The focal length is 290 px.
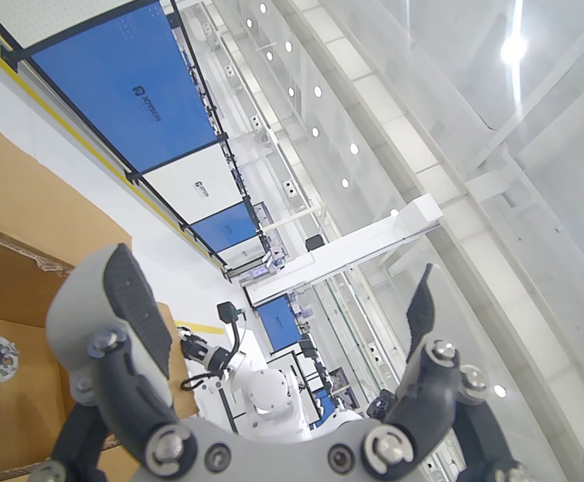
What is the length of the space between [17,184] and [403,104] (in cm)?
617.8

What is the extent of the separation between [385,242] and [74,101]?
506.4 cm

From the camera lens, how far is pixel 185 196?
3.773 meters

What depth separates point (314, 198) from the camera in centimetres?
769.7

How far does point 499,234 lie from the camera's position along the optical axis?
190.53 inches

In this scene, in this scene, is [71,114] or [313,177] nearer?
[71,114]

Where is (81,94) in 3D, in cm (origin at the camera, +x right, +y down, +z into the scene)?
(-161.4, -112.7, 215.3)

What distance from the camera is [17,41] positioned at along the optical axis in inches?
66.52

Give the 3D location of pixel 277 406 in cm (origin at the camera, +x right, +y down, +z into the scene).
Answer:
(-2.5, 30.1, 51.6)

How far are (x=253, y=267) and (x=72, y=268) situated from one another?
589.4 cm

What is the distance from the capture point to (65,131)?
6.945 feet

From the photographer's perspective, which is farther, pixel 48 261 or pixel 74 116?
pixel 74 116

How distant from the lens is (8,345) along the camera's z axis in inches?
13.76

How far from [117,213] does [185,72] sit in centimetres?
130.8

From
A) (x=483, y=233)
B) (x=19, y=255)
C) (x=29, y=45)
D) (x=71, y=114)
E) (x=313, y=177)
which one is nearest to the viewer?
(x=19, y=255)

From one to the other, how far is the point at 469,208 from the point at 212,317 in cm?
458.9

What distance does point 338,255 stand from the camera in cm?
580.3

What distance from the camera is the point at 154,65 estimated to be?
2.215 m

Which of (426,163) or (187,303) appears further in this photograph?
(426,163)

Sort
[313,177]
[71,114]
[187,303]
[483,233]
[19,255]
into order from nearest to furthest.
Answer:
[19,255]
[71,114]
[187,303]
[483,233]
[313,177]

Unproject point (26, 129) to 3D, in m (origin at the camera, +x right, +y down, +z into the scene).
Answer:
(-1.621, -0.684, 1.674)

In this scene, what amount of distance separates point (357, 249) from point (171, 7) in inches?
184.83

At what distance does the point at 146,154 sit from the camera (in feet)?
9.565
